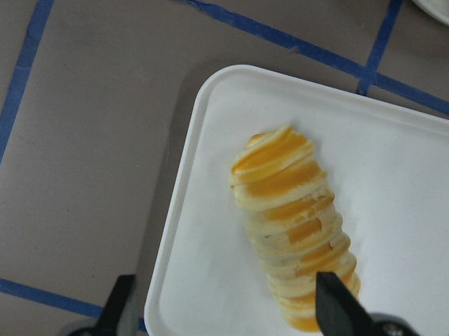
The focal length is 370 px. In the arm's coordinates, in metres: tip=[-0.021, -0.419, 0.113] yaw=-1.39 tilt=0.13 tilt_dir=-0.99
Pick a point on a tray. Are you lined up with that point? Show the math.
Tray: at (383, 151)
Spot straight below the gripper: (195, 222)
Offset right in the picture ≈ 0.147 m
Offset up in the picture ≈ 0.050 m
Picture right, in the arm's axes = (cos(yaw), sin(yaw)) = (cos(-1.39), sin(-1.39)) = (0.180, -0.984)
Picture up, in the arm's axes = (-sin(yaw), cos(yaw)) = (0.984, 0.180)
Move = offset right × picture right + offset up × picture up = 0.147 × (0.180, -0.984) + 0.050 × (0.984, 0.180) = (0.076, -0.136) m
Goal = tip + move = (-0.021, -0.419) + (0.076, -0.136) = (0.055, -0.555) m
Length of the move = √(0.076² + (-0.136)²) = 0.156 m
Lined up (within 0.02 m)? 0.156 ≥ 0.02, so no
